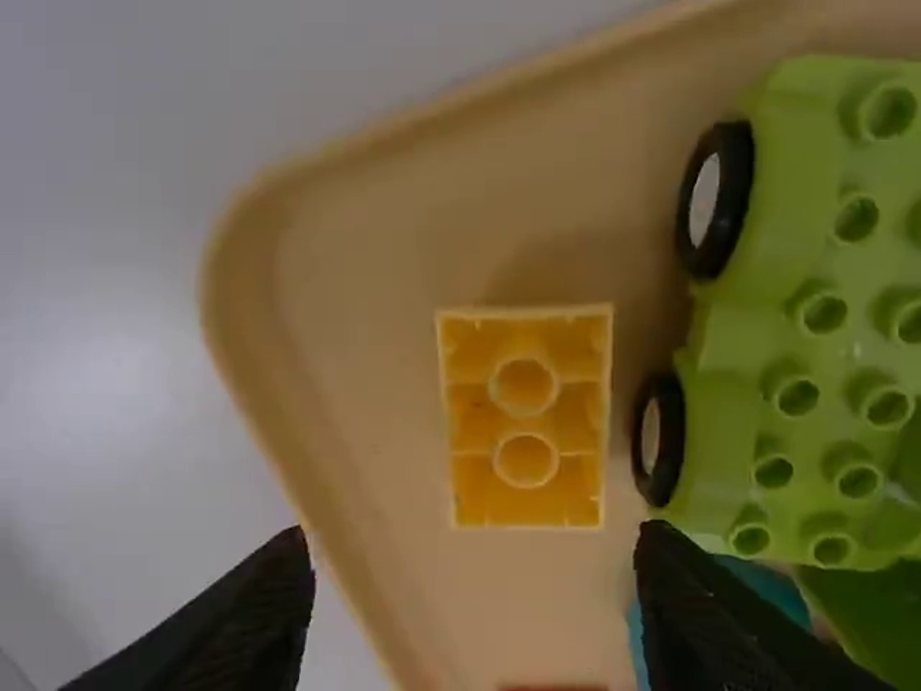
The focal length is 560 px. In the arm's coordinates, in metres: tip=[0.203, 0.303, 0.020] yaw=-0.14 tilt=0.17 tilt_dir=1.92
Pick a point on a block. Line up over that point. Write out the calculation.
Block: pixel (525, 370)
Where the gripper would land: (483, 489)
Offset right in the image ≈ 0.008 m
Offset up in the image ≈ 0.025 m
Image right, in the arm's axes = (cos(yaw), sin(yaw)) = (cos(-0.14), sin(-0.14)) = (0.990, -0.140)
Image up, in the arm's axes = (-sin(yaw), cos(yaw)) = (0.140, 0.990)
Move = offset right * image right + offset up * image up = 0.008 * (0.990, -0.140) + 0.025 * (0.140, 0.990) = (0.011, 0.024) m
New position = tip + move = (0.203, 0.303) + (0.011, 0.024) = (0.214, 0.327) m
Length of the move = sqrt(0.011^2 + 0.024^2) = 0.026 m
Lined up to begin with (within 0.02 m)? 0.026 >= 0.02, so no
